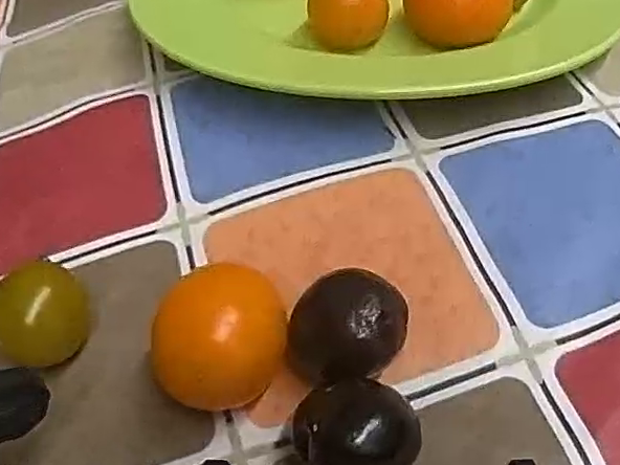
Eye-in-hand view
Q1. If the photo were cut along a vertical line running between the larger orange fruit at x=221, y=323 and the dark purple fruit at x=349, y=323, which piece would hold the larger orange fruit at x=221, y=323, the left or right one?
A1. Left

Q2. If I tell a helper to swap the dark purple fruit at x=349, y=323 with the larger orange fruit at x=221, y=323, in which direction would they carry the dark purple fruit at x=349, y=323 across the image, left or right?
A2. Left

